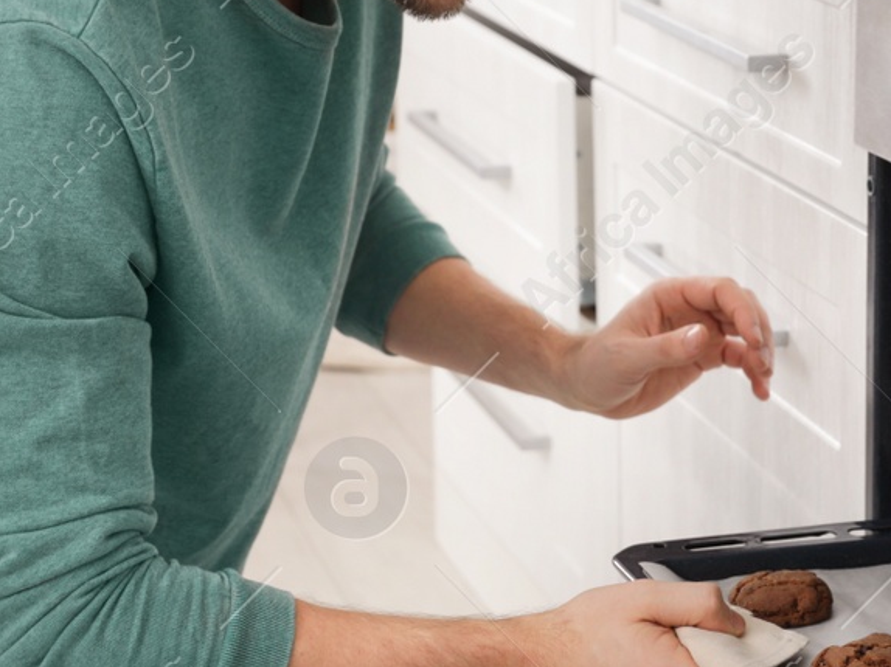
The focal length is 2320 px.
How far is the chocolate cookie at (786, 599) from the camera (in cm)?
126.4
